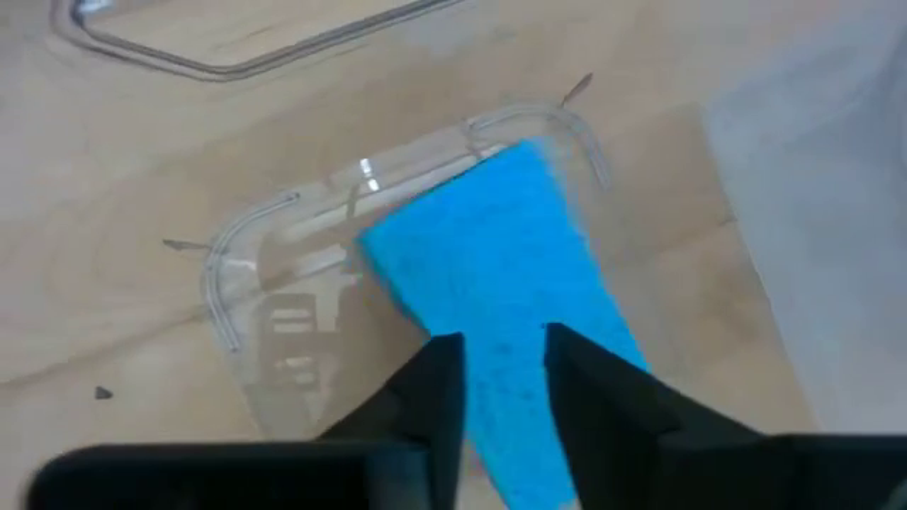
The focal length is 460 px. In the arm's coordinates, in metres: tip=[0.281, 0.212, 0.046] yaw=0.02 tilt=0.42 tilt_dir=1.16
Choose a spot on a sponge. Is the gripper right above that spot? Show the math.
Sponge: pixel (495, 255)
Spot straight below the gripper: (473, 327)
Gap right in the picture: about 0.006 m
Gap up in the picture: about 0.021 m
Picture right, in the arm's axes = (cos(yaw), sin(yaw)) = (cos(0.02), sin(0.02)) = (1.000, 0.020)
Picture up, in the arm's axes = (-sin(yaw), cos(yaw)) = (-0.020, 1.000)
Move = gap right * picture right + gap up * picture up = 0.006 * (1.000, 0.020) + 0.021 * (-0.020, 1.000) = (0.006, 0.021) m
Goal = tip + move = (0.281, 0.212) + (0.006, 0.021) = (0.287, 0.233) m
Distance to move = sqrt(0.006^2 + 0.021^2) = 0.022 m
Lined up (within 0.02 m)? 0.022 >= 0.02, so no
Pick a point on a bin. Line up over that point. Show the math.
Bin: pixel (243, 284)
Spot straight below the gripper: (473, 327)
Gap right in the picture: about -0.073 m
Gap up in the picture: about 0.012 m
Picture right, in the arm's axes = (cos(yaw), sin(yaw)) = (cos(0.02), sin(0.02)) = (1.000, 0.020)
Picture up, in the arm's axes = (-sin(yaw), cos(yaw)) = (-0.020, 1.000)
Move = gap right * picture right + gap up * picture up = -0.073 * (1.000, 0.020) + 0.012 * (-0.020, 1.000) = (-0.073, 0.011) m
Goal = tip + move = (0.281, 0.212) + (-0.073, 0.011) = (0.208, 0.223) m
Distance to move = sqrt((-0.073)^2 + 0.011^2) = 0.074 m
Lined up before moving (within 0.02 m)? 0.074 >= 0.02, so no
